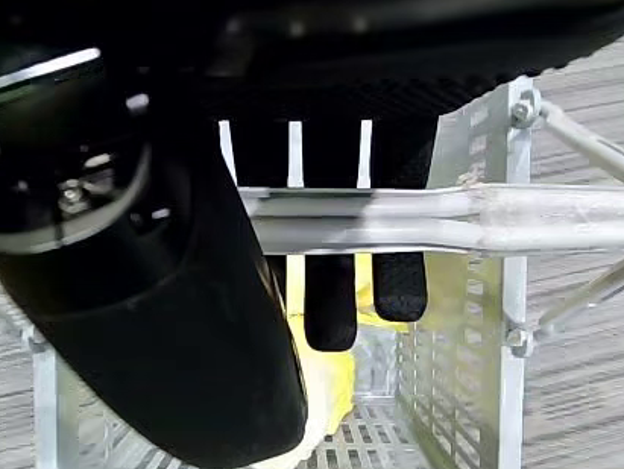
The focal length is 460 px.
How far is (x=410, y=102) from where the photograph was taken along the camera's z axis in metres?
0.08

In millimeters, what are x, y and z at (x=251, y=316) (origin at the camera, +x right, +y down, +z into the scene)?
(-10, 14, 77)

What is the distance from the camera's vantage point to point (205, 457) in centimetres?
9.3

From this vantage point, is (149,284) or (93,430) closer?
(149,284)

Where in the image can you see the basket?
[465,340]

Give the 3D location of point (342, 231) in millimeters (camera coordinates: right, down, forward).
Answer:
(8, -1, 117)

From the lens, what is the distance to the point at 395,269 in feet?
0.42

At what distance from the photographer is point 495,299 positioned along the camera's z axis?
10.10 inches

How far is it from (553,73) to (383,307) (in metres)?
0.82

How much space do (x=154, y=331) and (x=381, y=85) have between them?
0.159 feet

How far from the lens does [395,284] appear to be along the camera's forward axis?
0.420ft

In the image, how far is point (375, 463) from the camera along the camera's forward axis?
0.994 ft

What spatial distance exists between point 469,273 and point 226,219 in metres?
0.24

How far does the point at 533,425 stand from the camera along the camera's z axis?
59.9cm

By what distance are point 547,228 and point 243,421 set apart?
3.71 inches

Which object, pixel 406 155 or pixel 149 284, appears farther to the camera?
pixel 406 155

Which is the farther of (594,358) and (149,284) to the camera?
(594,358)

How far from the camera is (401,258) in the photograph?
0.413ft
